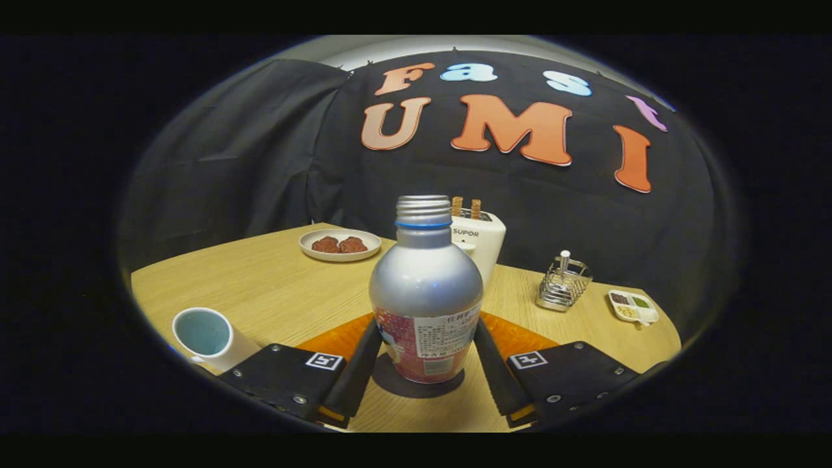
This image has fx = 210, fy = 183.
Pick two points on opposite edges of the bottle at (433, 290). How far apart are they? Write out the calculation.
Actual size: about 6.1 cm
Edge pixels: (372, 275), (482, 302)
Apparent size = sqrt((482 - 372)^2 + (302 - 275)^2) = 113 px
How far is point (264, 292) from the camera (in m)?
0.266
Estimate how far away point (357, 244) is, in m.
0.512
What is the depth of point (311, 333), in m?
0.215
